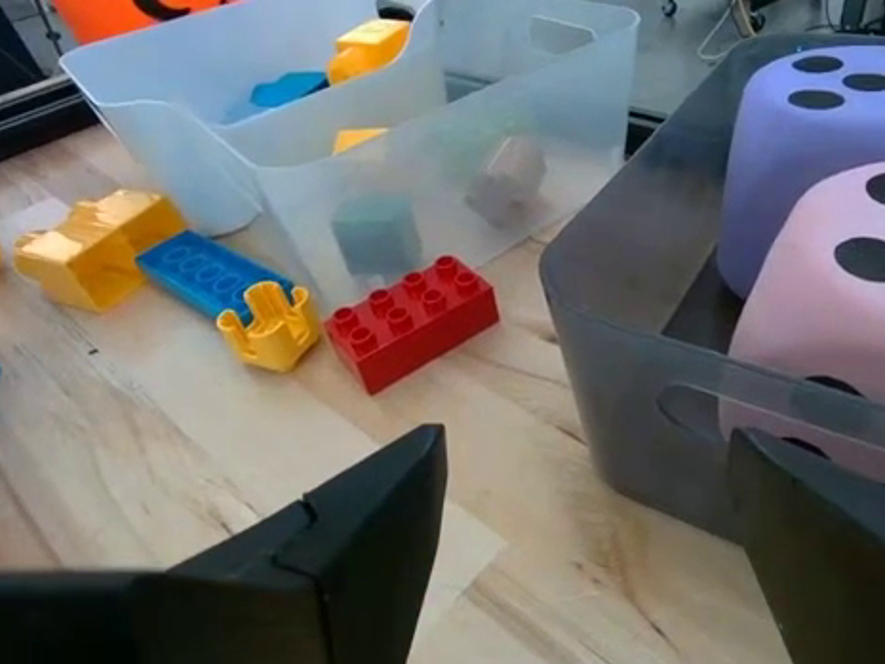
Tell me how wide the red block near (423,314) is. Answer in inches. ~1.4 in
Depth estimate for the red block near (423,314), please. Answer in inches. ~9.9 in
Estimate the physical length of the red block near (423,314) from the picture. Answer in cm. ~6.4 cm
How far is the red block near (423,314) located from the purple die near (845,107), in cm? ~16.6 cm
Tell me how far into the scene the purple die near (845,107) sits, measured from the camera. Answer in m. ~0.196 m
